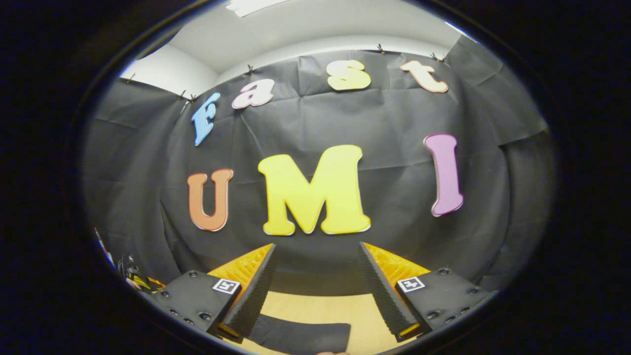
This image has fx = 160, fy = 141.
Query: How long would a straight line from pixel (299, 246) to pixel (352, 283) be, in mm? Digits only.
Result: 250
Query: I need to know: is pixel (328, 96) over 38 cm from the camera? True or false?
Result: true
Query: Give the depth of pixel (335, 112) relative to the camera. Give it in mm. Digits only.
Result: 543
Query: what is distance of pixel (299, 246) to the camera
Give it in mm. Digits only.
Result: 477
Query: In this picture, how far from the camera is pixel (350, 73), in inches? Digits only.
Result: 22.3
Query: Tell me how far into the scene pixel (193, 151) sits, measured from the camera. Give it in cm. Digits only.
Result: 62.2
